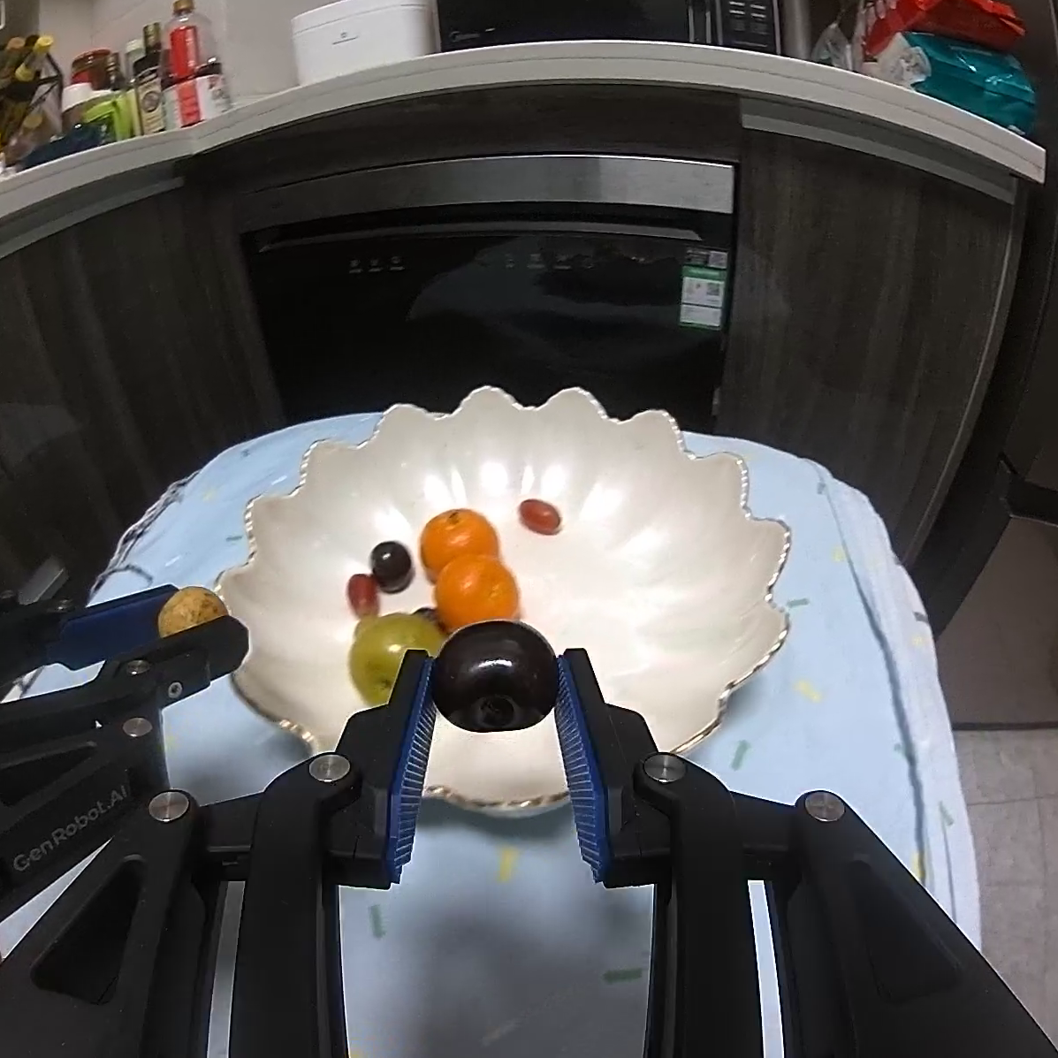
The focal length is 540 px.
What would you say the width of the glossy dark plum-like fruit is?
[A] 2.7 cm
[B] 4.8 cm
[C] 1.5 cm
Answer: [A]
How much is the distance from the pale curved countertop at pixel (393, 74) to the glossy dark plum-like fruit at pixel (495, 676)?
[A] 104.9 cm
[B] 54.2 cm
Answer: [B]
From this vantage point, how far off is the pale curved countertop?
[A] 38.4 cm
[B] 22.0 cm
Answer: [A]
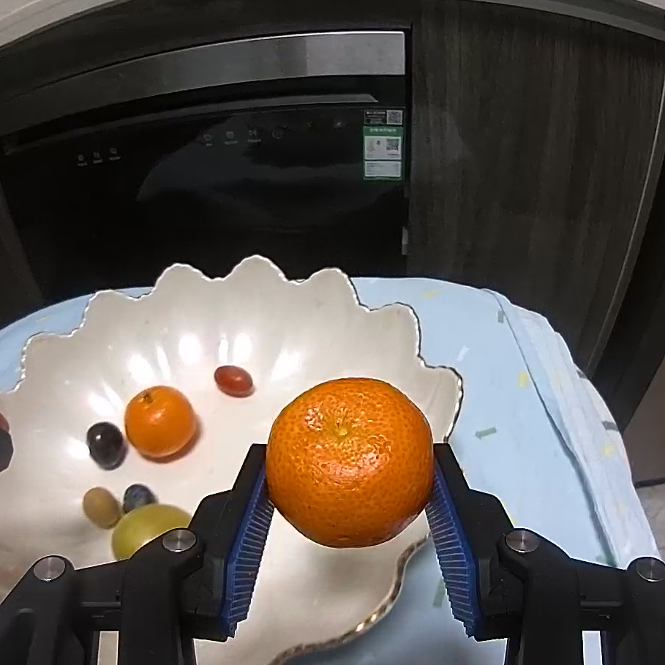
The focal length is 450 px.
How much is the distance from the cloth-covered table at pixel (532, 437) to the dark grape at pixel (104, 442)?
[A] 10.6 cm
[B] 26.9 cm
[C] 16.9 cm
[D] 42.9 cm
Answer: [B]
From this vantage point, how far off is the red cherry tomato?
[A] 49.6 cm
[B] 29.3 cm
Answer: [B]
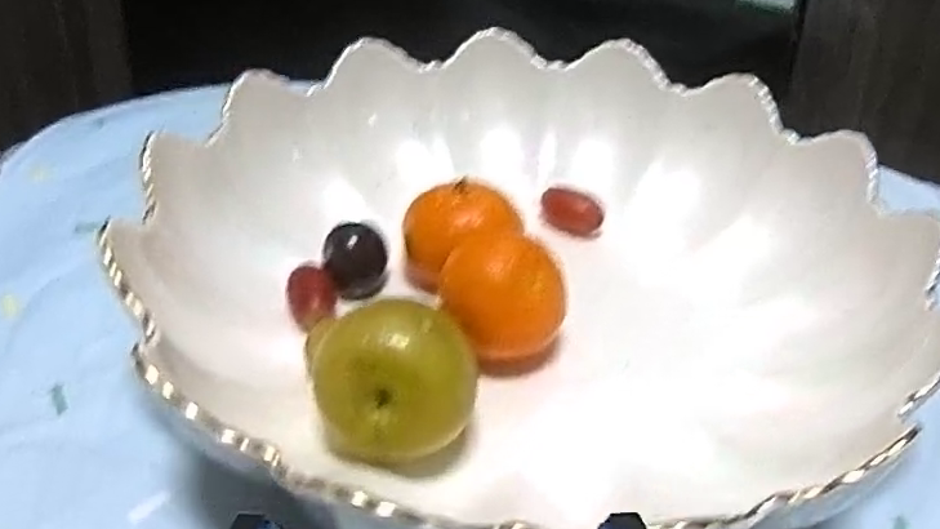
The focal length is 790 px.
How much is the distance from the green apple at pixel (393, 381) to the white scalloped bowl at pixel (748, 333)?
[A] 14.8 cm
[B] 9.6 cm
[C] 22.6 cm
[D] 6.3 cm
Answer: [A]
From this vantage point, how far off is the green apple?
[A] 34.2 cm
[B] 54.2 cm
[C] 13.6 cm
[D] 21.6 cm
Answer: [D]
